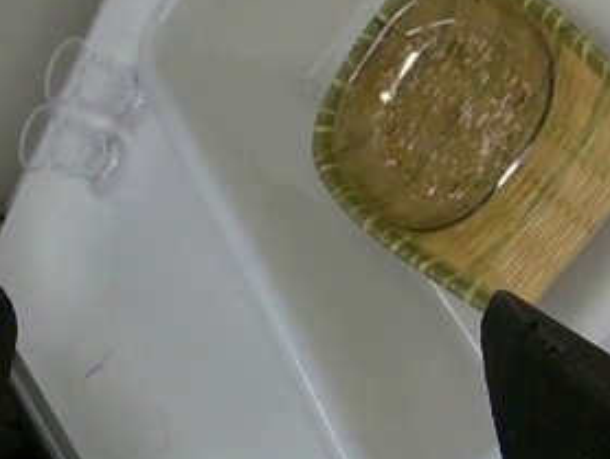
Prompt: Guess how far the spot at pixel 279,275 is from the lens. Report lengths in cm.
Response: Close to 45.5 centimeters.

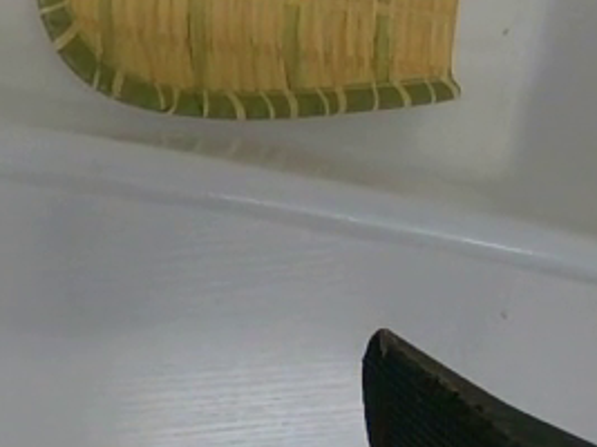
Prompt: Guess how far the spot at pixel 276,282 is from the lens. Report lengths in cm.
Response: Close to 44.8 centimeters.

